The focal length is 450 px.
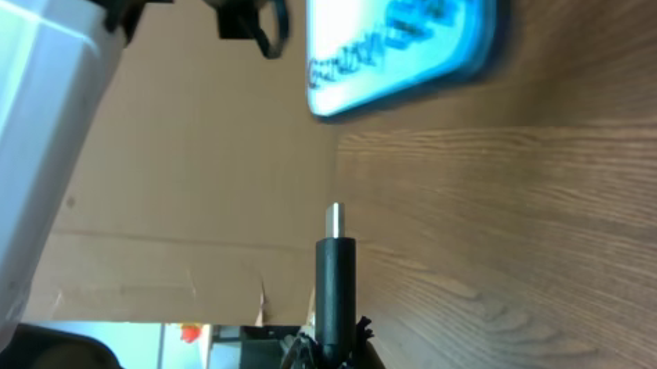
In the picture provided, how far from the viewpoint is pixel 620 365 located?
29.0 cm

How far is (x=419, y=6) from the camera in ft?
0.267

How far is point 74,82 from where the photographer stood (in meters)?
0.214

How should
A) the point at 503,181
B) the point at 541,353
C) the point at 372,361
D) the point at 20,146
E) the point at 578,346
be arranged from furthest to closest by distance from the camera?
the point at 503,181 > the point at 541,353 > the point at 578,346 > the point at 20,146 > the point at 372,361

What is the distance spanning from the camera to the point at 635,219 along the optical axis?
292 millimetres

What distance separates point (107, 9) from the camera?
21.5 centimetres

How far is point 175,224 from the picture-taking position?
2.638ft

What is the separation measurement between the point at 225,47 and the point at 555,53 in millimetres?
588

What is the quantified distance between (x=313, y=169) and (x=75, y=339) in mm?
619

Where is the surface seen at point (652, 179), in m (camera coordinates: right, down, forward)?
(0.212, -0.003, 0.284)

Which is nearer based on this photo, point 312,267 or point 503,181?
point 503,181

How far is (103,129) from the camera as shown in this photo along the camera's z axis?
76.1 cm

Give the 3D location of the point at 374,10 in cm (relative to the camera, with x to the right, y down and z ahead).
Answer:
(1.0, -3.7, 9.6)

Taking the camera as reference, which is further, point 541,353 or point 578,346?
point 541,353

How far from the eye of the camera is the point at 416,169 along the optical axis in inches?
22.60

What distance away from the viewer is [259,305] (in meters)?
0.846

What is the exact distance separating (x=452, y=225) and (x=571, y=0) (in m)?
0.241

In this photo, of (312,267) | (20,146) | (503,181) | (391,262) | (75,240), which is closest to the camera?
(20,146)

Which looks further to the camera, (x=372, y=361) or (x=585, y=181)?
(x=585, y=181)

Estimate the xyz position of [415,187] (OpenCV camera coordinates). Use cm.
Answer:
(11.1, 0.5, 57.3)

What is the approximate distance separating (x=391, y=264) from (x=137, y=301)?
467 millimetres

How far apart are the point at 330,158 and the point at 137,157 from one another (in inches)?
13.54

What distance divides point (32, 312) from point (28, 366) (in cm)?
61.5
